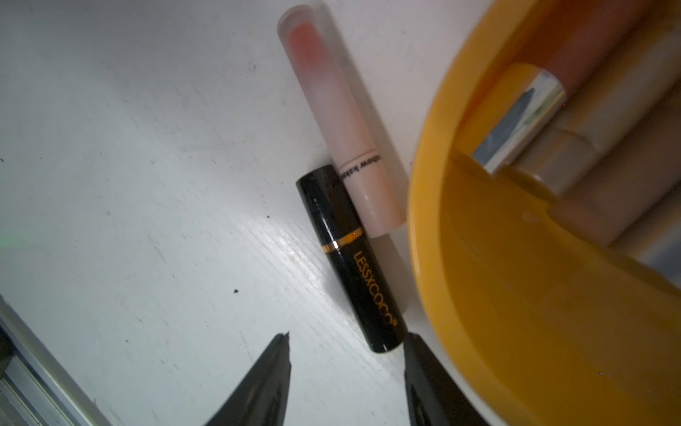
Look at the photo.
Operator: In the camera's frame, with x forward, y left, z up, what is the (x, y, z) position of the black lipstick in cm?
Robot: (10.0, 0.3, -0.3)
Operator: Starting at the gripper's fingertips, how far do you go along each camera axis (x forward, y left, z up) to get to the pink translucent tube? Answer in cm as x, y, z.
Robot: (0.1, -0.7, 6.7)
